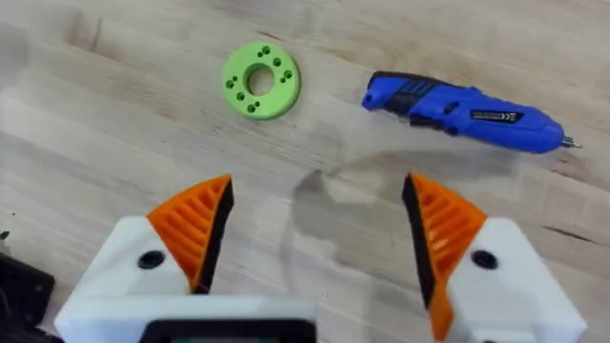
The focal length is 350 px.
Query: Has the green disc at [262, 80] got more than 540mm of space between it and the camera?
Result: no
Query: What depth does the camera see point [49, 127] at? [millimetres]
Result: Close to 451mm.
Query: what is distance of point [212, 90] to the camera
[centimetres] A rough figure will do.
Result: 43cm, roughly.
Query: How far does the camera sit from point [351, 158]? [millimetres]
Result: 407mm, roughly.
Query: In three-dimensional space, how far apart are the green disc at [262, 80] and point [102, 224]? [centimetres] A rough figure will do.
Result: approx 27cm
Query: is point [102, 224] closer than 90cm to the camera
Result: yes
